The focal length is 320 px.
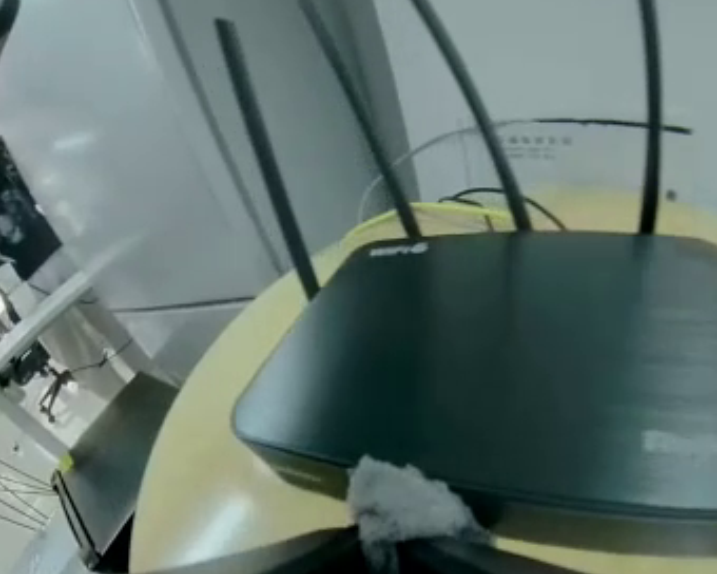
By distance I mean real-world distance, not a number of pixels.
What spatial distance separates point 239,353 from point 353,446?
0.186 m

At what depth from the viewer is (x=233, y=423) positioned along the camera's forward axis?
127mm

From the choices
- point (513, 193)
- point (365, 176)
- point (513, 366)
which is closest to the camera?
point (513, 366)

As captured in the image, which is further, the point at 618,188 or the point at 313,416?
the point at 618,188

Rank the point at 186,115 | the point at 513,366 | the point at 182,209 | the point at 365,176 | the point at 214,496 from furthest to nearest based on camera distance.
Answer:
the point at 365,176 > the point at 182,209 > the point at 186,115 > the point at 214,496 > the point at 513,366

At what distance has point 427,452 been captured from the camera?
9.0 cm

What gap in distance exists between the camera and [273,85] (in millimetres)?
447

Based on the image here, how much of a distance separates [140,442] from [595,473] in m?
0.766

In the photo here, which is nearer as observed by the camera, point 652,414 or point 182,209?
point 652,414

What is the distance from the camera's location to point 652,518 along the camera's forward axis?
5.1cm

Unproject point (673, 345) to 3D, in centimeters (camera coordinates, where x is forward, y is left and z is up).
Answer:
(9.1, -12.4, -1.6)

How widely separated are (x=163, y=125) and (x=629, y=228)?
489 mm

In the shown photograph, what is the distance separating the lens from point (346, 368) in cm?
13.6

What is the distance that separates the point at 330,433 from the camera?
10.8cm

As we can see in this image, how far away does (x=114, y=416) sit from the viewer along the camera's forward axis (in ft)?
2.161

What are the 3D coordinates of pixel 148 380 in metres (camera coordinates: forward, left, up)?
(0.743, 0.560, -0.221)

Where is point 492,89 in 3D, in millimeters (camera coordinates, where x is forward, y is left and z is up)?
(410, -178, 285)

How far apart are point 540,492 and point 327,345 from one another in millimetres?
112

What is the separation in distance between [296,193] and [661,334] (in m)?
0.484

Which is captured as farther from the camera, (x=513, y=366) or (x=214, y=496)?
(x=214, y=496)

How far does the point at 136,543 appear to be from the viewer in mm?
131

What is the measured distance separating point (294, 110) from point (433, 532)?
56.2cm

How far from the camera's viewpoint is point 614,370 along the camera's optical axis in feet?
0.303
